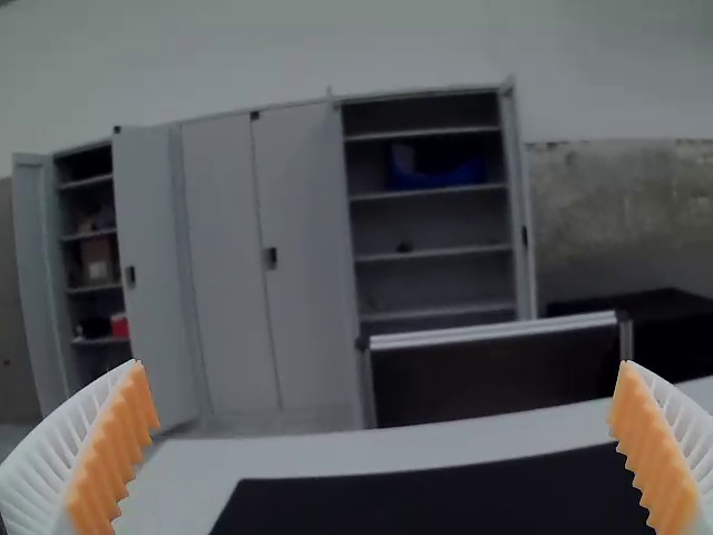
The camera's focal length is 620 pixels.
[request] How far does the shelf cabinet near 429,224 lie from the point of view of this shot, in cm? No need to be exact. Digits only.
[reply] 380
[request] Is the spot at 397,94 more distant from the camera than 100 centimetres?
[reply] Yep
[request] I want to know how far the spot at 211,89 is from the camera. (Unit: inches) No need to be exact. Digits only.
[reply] 141
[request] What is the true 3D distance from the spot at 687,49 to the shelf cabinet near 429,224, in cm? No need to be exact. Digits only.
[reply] 238
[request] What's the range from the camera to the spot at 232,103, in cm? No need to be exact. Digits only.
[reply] 359
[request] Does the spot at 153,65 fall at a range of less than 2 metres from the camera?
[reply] Nope
